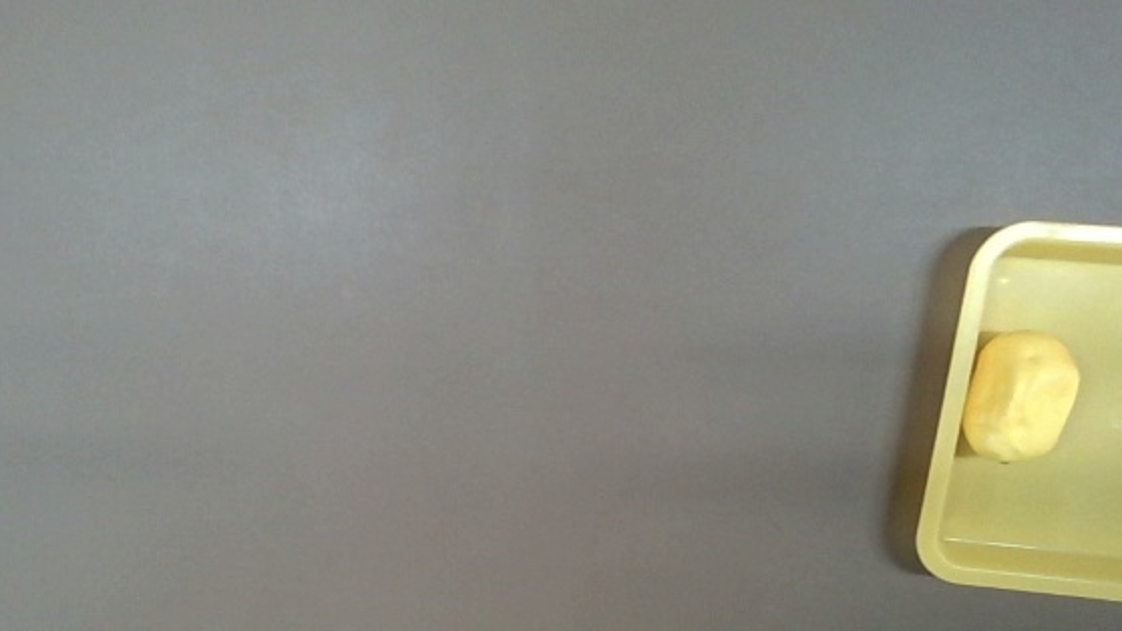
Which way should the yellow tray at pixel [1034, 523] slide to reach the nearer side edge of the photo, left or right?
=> right
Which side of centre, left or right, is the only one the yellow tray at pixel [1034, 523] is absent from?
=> left
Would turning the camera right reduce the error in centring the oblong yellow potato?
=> yes
